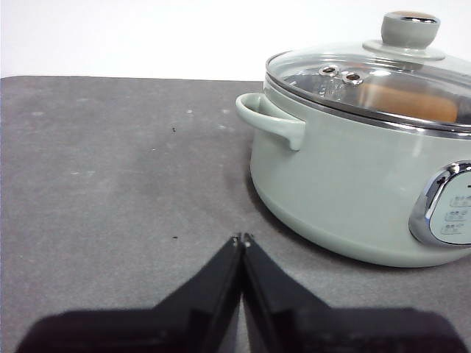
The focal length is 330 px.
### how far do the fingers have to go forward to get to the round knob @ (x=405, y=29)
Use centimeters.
~19.1 centimeters

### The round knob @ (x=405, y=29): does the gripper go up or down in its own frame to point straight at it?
up

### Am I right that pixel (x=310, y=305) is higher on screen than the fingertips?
no

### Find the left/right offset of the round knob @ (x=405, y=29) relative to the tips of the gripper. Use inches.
5.4 inches to the right

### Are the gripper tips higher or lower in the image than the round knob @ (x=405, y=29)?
lower

